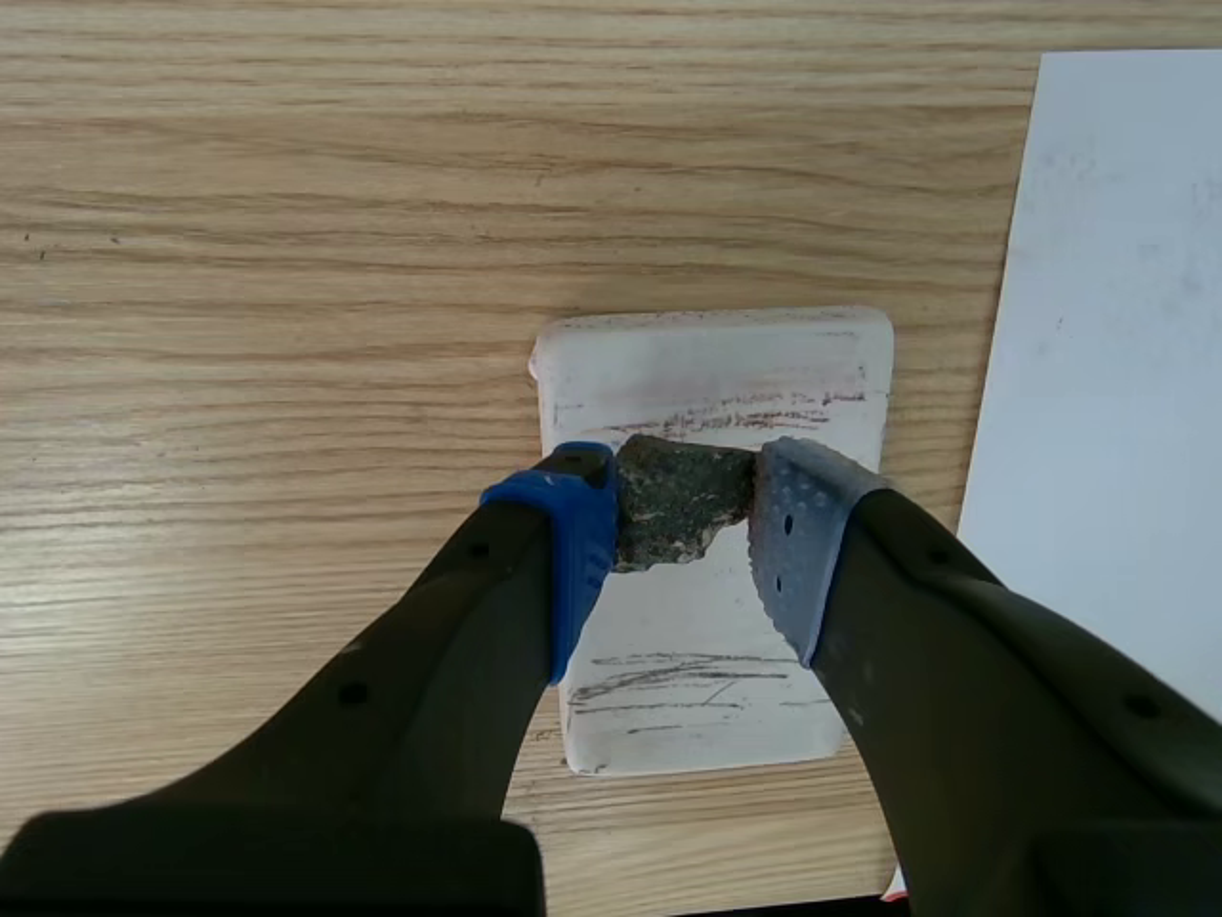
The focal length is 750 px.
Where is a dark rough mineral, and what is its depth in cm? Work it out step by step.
Pixel: (673, 501)
Opposite edges: (685, 444), (685, 562)
Span in pixels = 562 − 444 = 118 px
True span ≈ 2.2 cm
Distance = focal length × true span ÷ span in pixels = 750 × 2.2 ÷ 118 = 14.0 cm
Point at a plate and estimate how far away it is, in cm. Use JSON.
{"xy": [707, 652], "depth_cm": 14.4}
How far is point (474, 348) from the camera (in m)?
0.13
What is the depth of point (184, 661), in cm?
15.5
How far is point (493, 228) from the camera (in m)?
0.12
